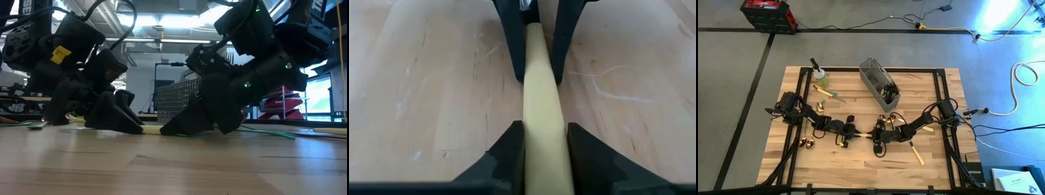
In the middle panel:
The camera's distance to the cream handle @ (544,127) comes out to 93mm.
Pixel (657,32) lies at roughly 152mm from the camera.
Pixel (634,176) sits 62mm from the camera.
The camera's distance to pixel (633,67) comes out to 133mm.
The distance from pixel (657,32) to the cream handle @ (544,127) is 111mm.
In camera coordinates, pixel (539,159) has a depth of 86mm.
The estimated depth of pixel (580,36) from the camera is 145mm.
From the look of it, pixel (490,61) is 125mm from the camera.
